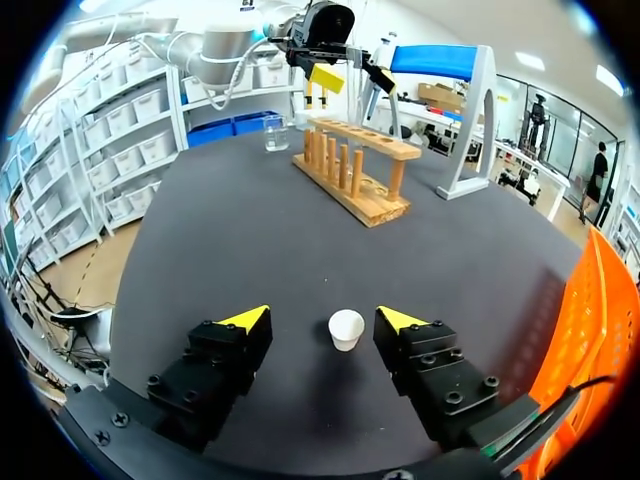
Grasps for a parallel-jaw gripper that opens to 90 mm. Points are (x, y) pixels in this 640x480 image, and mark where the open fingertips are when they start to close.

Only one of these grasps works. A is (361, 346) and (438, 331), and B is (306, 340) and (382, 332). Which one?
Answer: B

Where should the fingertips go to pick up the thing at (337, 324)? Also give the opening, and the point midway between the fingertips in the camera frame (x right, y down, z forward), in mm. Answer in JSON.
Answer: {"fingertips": [[313, 331], [376, 340]], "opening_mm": 43, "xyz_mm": [14, 70, 130]}

